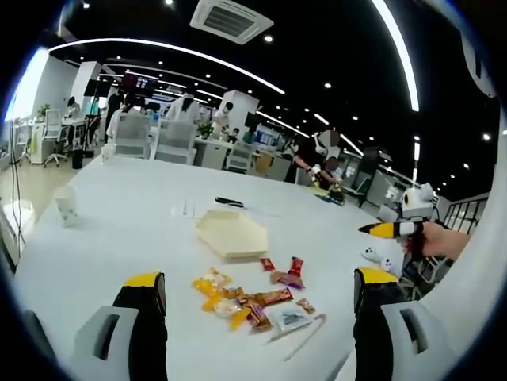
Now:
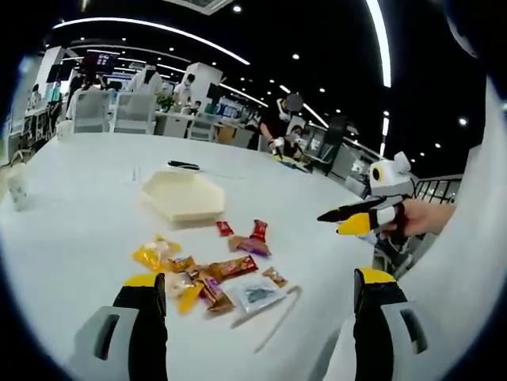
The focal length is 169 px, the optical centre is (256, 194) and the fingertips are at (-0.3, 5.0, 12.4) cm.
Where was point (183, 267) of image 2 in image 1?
[234, 295]
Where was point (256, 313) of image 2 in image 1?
[288, 332]
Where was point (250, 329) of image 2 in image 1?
[282, 344]
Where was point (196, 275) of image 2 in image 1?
[246, 301]
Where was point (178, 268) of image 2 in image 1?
[230, 295]
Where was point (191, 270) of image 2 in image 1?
[241, 297]
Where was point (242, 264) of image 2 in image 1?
[280, 295]
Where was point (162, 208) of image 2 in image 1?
[216, 245]
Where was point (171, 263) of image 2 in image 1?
[224, 292]
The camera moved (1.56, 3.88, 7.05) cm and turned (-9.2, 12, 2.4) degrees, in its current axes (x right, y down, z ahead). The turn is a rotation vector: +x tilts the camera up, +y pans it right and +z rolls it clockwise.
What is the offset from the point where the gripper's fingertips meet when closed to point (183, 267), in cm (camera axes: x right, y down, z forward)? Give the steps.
In image 1: (234, 295)
Lens distortion: too large to triangulate
Estimated depth ≈ 21.0 cm
Right of the camera ≈ -10.6 cm
Down from the camera ≈ 10.6 cm
Offset = (right, down, depth) − fingertips = (-10.6, 10.6, 21.0) − (-0.3, 5.0, 12.4) = (-10.3, 5.6, 8.6) cm
If I closed now, would that point be between the fingertips? no
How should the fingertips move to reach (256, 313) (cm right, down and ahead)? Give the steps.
In image 1: (288, 332)
Lens distortion: too large to triangulate
Estimated depth ≈ 19.6 cm
Right of the camera ≈ -0.1 cm
Down from the camera ≈ 16.8 cm
Offset = (right, down, depth) − fingertips = (-0.1, 16.8, 19.6) − (-0.3, 5.0, 12.4) = (0.2, 11.8, 7.2) cm
If I closed now, would that point be between the fingertips? no
